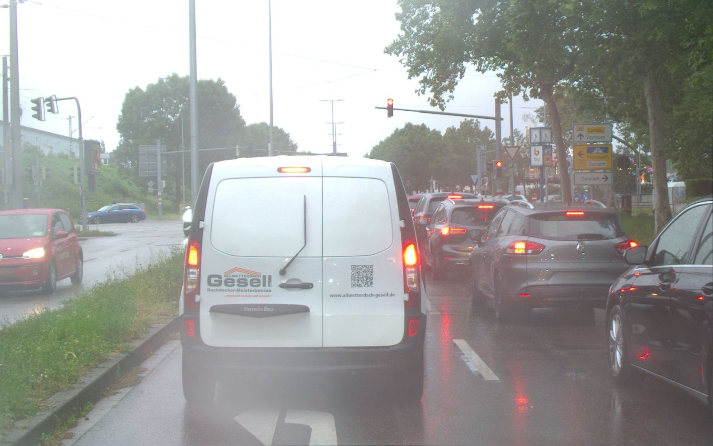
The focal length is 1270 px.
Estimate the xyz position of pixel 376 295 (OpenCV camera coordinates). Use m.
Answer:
(0.15, 0.52, 8.73)

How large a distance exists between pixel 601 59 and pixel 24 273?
24653 mm

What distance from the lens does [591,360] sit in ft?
48.0

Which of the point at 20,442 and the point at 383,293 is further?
the point at 383,293

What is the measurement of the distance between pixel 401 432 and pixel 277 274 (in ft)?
4.45

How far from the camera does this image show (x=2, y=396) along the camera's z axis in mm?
8173

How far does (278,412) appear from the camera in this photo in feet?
28.7

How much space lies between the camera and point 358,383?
872cm

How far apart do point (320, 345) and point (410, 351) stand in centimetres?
62

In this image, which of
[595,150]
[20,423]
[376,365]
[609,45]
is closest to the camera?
[20,423]

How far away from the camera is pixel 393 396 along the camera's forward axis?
8612 mm

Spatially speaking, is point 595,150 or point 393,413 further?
point 595,150

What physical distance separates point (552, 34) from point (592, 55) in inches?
163

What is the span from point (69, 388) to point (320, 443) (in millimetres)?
1821

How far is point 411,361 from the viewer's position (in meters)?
8.69

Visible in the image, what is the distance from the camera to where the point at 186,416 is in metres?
8.66

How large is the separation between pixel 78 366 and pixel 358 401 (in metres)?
2.49

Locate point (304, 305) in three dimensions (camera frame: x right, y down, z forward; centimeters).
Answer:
(-34, 59, 866)

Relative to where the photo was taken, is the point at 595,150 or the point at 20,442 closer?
the point at 20,442

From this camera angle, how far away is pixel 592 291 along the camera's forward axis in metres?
14.5

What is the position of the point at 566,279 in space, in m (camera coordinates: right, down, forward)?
(2.42, 0.69, 14.50)

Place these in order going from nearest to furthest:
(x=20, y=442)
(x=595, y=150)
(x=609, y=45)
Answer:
(x=20, y=442)
(x=609, y=45)
(x=595, y=150)

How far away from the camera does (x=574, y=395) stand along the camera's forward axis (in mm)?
14486
